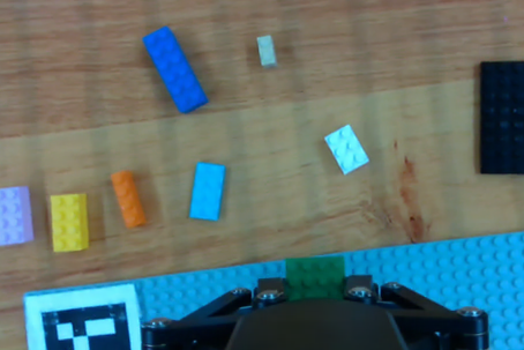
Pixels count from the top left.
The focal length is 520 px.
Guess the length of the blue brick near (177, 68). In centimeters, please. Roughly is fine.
~5 cm.
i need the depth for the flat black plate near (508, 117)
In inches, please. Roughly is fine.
~11 in.
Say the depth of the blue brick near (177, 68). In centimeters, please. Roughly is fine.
~29 cm.
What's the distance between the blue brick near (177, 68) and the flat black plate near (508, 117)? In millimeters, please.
~183 mm.
